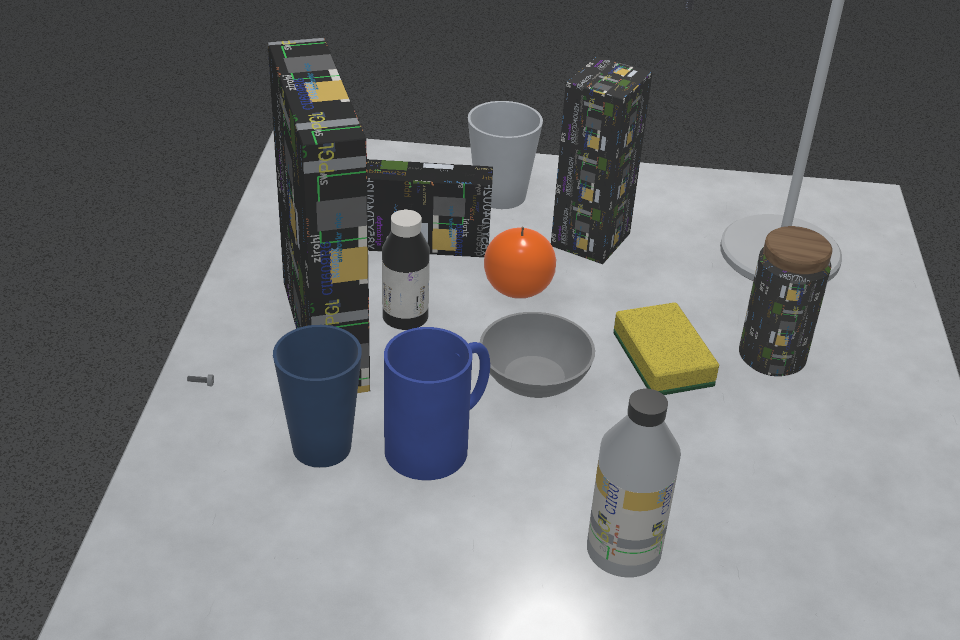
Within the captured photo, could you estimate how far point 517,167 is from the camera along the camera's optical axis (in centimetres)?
144.5

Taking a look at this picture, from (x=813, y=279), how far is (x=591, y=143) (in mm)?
283

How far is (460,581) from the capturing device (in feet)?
3.409

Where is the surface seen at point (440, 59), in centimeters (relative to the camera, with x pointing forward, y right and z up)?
(342.3, -10.7, 70.8)

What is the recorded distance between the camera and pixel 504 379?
118.8 cm

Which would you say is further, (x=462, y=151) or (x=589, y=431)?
(x=462, y=151)

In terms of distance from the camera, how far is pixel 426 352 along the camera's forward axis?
1132 millimetres

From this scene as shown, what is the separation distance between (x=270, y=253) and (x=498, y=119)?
1.036ft

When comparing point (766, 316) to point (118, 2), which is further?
point (118, 2)

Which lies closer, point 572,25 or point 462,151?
point 462,151

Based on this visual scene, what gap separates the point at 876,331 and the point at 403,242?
510 millimetres

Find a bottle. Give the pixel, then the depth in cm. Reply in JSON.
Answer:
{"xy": [405, 273], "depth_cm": 125.3}

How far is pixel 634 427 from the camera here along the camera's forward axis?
97.6cm

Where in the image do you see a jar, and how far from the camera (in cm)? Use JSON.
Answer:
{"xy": [785, 300], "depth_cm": 120.0}

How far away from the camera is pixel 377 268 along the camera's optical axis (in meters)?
1.381

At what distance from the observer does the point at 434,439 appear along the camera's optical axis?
1.099 metres

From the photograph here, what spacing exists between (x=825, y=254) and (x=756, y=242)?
0.798ft

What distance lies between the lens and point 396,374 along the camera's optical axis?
1.065m

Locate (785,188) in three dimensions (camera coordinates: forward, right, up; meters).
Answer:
(1.549, 0.376, 0.162)
